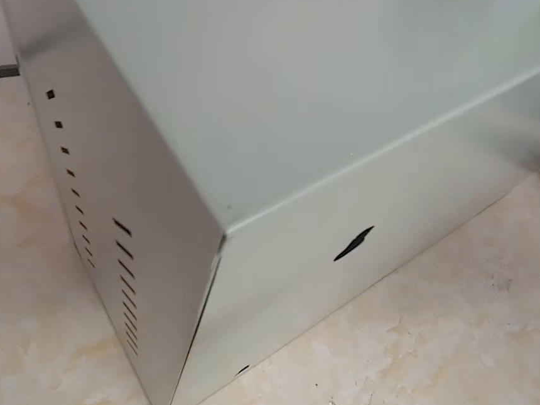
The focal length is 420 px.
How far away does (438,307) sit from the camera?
51.0 centimetres

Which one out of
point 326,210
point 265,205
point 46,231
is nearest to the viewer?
point 265,205

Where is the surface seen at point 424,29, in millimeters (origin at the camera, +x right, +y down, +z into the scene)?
(43, -46, 134)

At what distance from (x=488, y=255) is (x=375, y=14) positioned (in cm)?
50.7

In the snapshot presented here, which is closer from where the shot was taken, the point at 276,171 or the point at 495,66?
the point at 276,171

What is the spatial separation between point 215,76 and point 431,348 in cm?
45.6

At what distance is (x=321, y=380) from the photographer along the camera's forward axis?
429 millimetres

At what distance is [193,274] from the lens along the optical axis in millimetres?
107

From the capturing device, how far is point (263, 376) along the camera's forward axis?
41.4cm

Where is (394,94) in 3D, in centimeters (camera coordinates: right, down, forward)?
(3.0, -2.5, 11.5)

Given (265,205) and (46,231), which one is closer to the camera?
(265,205)

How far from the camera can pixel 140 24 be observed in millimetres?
105

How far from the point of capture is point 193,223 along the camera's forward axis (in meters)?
0.09

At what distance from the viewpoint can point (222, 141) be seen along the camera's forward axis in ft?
0.30

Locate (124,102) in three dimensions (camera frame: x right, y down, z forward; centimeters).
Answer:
(-3.7, -2.3, 10.2)

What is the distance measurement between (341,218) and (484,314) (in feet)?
1.51

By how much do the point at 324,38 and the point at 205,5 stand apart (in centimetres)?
3.3

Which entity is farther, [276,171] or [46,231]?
[46,231]

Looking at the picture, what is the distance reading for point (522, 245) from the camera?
0.59m

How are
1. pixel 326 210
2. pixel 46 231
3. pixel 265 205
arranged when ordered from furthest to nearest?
pixel 46 231 → pixel 326 210 → pixel 265 205

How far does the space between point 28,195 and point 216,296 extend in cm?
41.8

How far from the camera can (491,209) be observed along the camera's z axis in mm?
609

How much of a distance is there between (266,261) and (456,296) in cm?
46.8
